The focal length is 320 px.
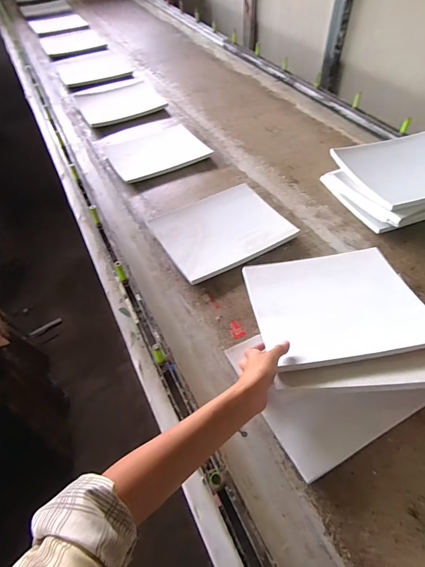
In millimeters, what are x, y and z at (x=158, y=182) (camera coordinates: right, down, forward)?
(-149, -278, 877)

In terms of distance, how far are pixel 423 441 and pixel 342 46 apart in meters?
1.55

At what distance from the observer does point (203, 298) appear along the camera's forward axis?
0.62 meters

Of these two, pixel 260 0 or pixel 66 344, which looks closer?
pixel 66 344

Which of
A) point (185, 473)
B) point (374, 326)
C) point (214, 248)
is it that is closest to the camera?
point (185, 473)

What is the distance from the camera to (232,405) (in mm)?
378

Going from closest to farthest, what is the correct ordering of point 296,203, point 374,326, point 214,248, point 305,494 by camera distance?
point 305,494
point 374,326
point 214,248
point 296,203

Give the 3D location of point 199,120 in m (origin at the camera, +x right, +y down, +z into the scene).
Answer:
(-0.042, -0.544, 1.065)

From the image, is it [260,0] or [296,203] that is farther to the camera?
[260,0]

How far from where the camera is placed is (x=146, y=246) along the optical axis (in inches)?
28.20

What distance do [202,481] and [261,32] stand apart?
217.3 centimetres

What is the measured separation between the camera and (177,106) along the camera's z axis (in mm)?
1133

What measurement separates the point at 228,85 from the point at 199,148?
1.632 feet

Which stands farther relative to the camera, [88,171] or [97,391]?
[97,391]

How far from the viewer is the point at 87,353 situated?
1567 millimetres

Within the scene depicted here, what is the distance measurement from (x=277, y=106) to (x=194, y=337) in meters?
0.94

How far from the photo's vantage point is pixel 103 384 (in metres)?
1.54

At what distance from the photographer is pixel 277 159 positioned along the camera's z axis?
901 millimetres

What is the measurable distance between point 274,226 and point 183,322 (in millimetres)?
294

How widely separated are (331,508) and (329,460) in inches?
2.17

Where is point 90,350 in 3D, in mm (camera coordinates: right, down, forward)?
(-601, 329, 1576)

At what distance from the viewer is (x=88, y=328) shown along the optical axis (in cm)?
161.2

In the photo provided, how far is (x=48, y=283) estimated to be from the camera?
1710mm
